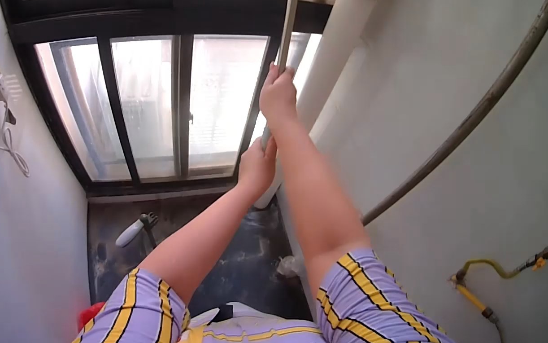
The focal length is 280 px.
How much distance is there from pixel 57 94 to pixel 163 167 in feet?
2.438

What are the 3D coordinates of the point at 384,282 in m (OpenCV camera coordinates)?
(0.133, 0.138, 0.298)

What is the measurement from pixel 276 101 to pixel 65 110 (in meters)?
1.007

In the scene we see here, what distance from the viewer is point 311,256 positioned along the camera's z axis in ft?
1.205

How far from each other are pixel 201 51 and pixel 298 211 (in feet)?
2.635

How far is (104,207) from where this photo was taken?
55.31 inches

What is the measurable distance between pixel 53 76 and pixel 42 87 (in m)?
0.061

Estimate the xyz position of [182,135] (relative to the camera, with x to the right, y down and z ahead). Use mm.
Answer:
(-411, -157, 1195)

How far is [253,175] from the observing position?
496mm

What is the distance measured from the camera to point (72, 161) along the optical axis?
1.114 metres

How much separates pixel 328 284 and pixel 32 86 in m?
1.067

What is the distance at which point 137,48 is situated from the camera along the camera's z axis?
5.124 ft

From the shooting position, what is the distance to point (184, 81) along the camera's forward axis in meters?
0.938

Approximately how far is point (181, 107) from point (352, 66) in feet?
2.277

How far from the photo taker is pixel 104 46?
0.666 metres

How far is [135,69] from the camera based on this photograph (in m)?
1.465

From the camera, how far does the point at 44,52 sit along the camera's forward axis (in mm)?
621

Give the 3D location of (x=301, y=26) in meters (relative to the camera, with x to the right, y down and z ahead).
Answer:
(0.237, -1.112, 1.946)
